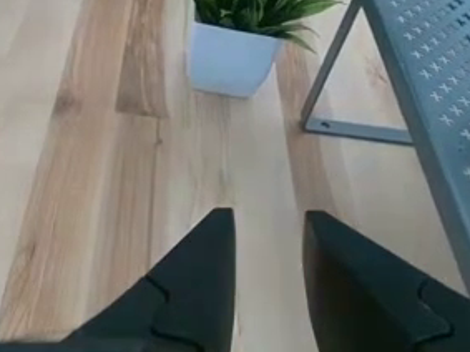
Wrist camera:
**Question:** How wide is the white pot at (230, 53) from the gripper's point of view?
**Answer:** 6.2 centimeters.

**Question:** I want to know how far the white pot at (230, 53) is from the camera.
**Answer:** 40.1 centimeters.

